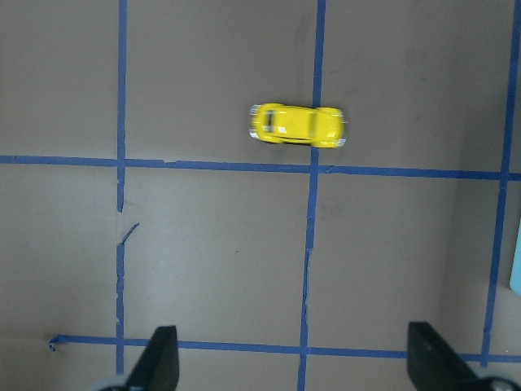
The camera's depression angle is 84 degrees.
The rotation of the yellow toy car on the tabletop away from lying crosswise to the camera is 5 degrees.
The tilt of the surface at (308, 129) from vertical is 88 degrees.
